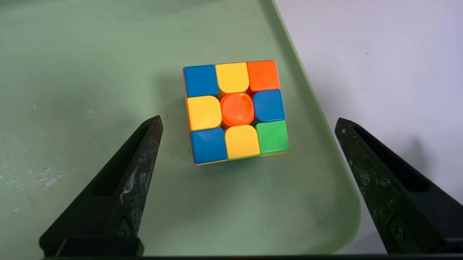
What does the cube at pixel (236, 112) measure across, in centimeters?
5.6 cm.
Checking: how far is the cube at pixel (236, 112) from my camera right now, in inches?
5.2 in.
